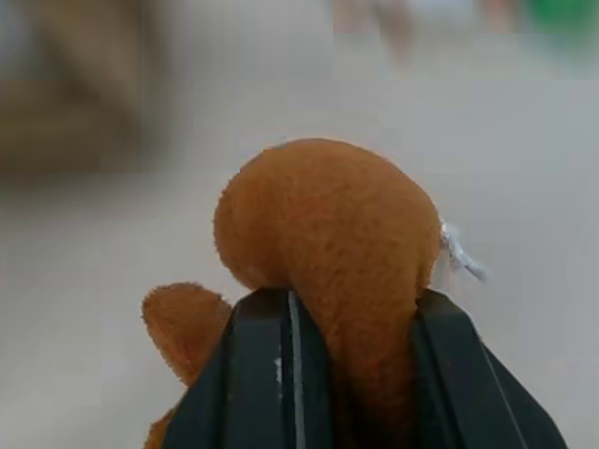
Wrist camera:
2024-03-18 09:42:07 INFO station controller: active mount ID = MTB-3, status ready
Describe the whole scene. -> A fuzzy brown plush object sits between two dark gripper jaws in the lower part of the view, with a wisp of pale thread on its right side. Behind it is a blurry, light grey surface. Out-of-focus shapes sit along the top, including a brownish one at the left and a green patch at the right.
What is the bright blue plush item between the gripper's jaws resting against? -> The plush item is brown, not blue; it's between dark gripper jaws.
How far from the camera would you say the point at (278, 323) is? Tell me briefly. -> In camera coordinates, the point at (278, 323) has a depth of 2.9 inches.
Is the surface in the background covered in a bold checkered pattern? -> No, it looks plain and pale.
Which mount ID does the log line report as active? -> The active mount ID is MTB-3.
